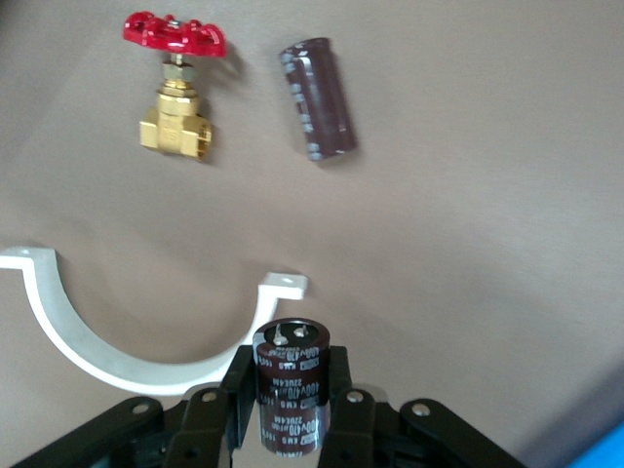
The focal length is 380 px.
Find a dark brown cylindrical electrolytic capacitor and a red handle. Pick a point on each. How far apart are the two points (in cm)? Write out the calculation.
Dark brown cylindrical electrolytic capacitor: at (308, 62), depth: about 20.0 cm
Red handle: at (168, 34), depth: about 18.3 cm
Offset across the image: about 6.9 cm
Depth offset = 20.0 - 18.3 = 1.7 cm
Total distance = sqrt(offset across the image^2 + depth offset^2) = sqrt(6.9^2 + 1.7^2) = 7.1 cm
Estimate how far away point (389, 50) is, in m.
0.220
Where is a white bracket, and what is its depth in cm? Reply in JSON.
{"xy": [120, 370], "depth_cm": 26.4}
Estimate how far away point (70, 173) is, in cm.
24.6
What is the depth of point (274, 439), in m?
0.143
